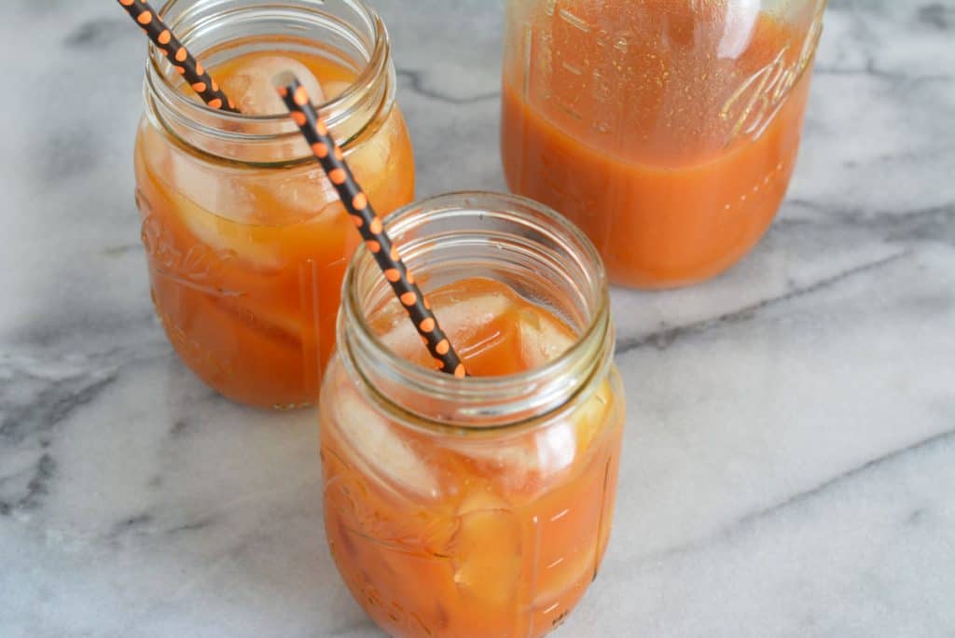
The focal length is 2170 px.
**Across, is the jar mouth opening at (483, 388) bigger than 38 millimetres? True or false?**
true

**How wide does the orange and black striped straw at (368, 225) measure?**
6 millimetres

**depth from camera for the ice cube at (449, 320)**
598 millimetres

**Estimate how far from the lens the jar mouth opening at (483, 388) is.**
543 millimetres

